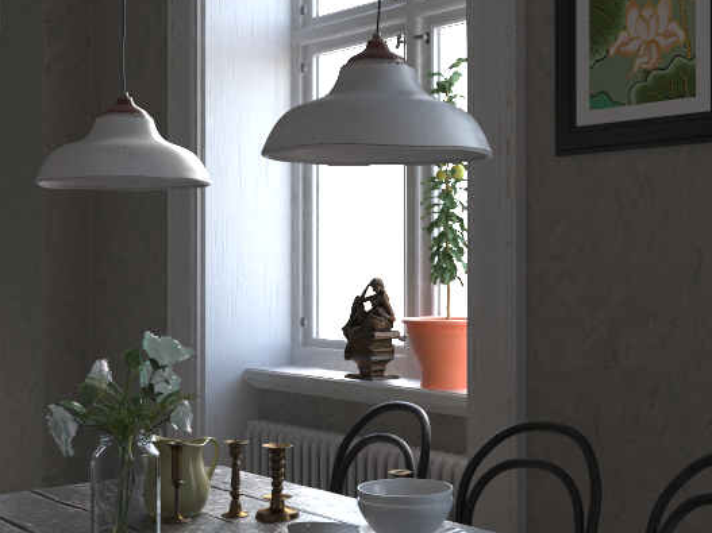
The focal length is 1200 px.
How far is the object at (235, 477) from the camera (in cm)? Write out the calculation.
Opposite edges: (239, 439), (234, 518)
True span ≈ 17.4 cm
Span in the image = √((239 - 234)² + (518 - 439)²) = 79 px
Depth = focal length × true span / span in the image = 1200 × 17.4 / 79 = 264.3 cm
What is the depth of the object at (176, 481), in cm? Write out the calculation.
Opposite edges: (176, 440), (176, 522)
True span ≈ 17.7 cm
Span in the image = 522 - 440 = 82 px
Depth = focal length × true span / span in the image = 1200 × 17.7 / 82 = 259.0 cm
